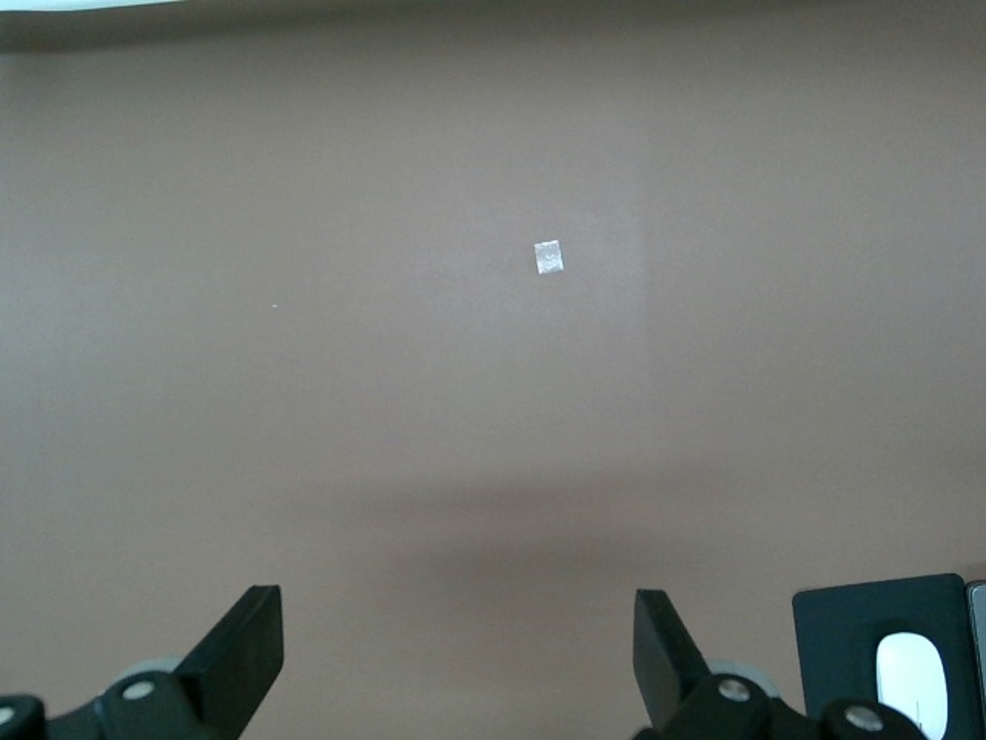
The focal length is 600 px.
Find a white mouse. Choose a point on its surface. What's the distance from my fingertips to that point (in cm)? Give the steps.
Where the fingertips would meet: at (460, 602), depth: about 16.4 cm
White mouse: at (912, 686), depth: about 56.7 cm
Forward = object depth - fingertip depth = 56.7 - 16.4 = 40.3 cm
Right of the fingertips: about 40.7 cm
Down from the fingertips: about 23.4 cm
Distance = sqrt(forward^2 + right^2 + down^2) = sqrt(40.3^2 + 40.7^2 + 23.4^2) = 61.9 cm
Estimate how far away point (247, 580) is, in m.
0.614
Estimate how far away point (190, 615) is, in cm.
61.9
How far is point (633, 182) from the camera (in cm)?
57.2
